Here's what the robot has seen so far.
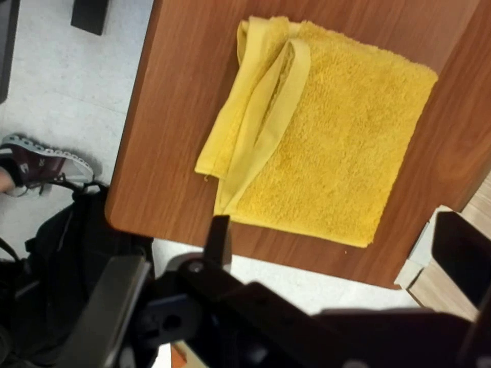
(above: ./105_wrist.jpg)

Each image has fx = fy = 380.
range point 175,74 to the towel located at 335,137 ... 14.9 cm
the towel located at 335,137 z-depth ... 33.9 cm
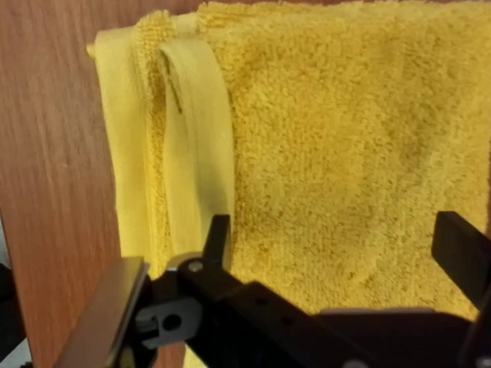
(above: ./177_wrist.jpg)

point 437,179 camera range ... 18.5 cm
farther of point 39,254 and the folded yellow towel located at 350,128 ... Point 39,254
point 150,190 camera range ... 18.0 cm
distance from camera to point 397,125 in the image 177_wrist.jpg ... 18.1 cm
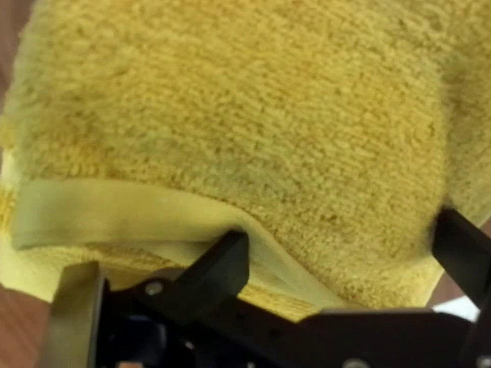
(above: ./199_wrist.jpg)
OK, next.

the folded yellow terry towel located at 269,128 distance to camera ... 12.9 cm
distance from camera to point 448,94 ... 13.3 cm
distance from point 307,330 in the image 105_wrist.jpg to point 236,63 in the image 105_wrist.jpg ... 26.7 cm
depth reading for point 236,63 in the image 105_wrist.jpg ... 31.2 cm
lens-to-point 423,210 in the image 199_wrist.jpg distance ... 14.5 cm
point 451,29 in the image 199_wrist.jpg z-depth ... 12.4 cm
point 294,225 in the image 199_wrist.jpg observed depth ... 14.6 cm
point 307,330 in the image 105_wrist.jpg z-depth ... 8.0 cm
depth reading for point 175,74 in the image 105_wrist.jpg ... 31.0 cm
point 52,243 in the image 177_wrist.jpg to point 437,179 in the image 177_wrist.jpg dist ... 20.5 cm
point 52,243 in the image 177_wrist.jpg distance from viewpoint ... 20.8 cm
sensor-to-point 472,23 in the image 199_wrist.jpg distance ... 12.3 cm
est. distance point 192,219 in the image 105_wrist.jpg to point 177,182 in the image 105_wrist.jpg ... 4.2 cm
